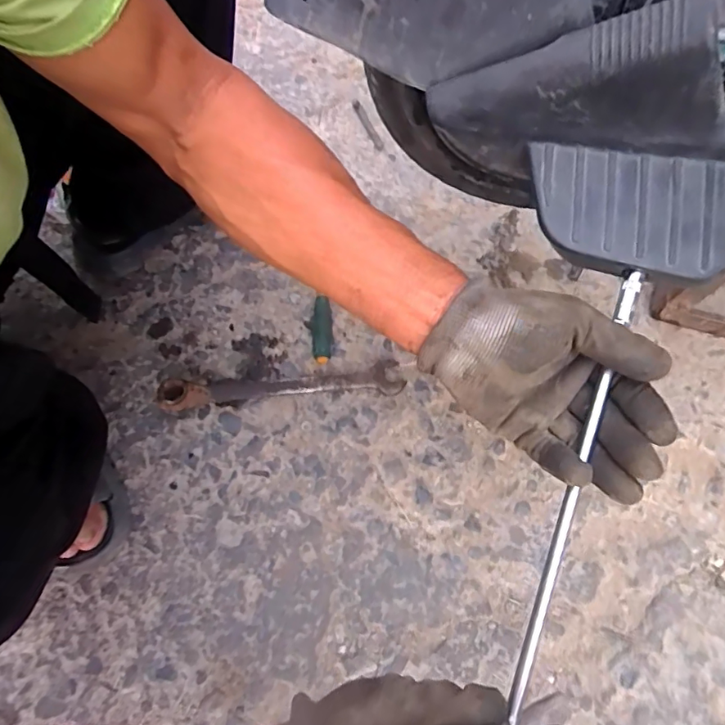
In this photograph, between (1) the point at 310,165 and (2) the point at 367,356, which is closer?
(1) the point at 310,165

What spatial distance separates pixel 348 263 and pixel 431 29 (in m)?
0.149

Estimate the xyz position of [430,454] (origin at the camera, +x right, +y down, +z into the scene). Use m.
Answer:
(0.076, 0.104, 0.575)

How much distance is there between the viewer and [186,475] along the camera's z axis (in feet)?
1.853

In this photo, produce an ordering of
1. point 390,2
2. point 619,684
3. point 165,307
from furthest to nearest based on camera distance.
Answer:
point 165,307
point 619,684
point 390,2

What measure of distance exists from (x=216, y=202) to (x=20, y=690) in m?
0.507

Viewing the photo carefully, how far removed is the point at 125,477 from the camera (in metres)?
0.563

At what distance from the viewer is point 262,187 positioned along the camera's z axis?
1.107 ft

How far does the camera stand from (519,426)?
0.338 metres

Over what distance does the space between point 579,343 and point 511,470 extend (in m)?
0.302

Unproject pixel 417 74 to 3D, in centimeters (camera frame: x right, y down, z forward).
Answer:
(3.6, -18.7, 33.0)

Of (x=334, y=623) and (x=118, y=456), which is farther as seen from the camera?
(x=118, y=456)

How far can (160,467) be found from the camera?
22.32 inches

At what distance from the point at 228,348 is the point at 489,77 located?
0.423m

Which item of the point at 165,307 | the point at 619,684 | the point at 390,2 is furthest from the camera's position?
the point at 165,307

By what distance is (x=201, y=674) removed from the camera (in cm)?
49.8

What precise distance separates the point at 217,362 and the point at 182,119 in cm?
33.4

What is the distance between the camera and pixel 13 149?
1.008 ft

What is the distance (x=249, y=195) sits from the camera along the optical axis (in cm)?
34.1

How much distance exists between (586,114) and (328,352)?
37.0cm

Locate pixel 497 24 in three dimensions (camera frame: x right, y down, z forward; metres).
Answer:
(0.079, -0.198, 0.299)

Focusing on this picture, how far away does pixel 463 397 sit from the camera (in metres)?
0.334

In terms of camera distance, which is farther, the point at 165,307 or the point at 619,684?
the point at 165,307
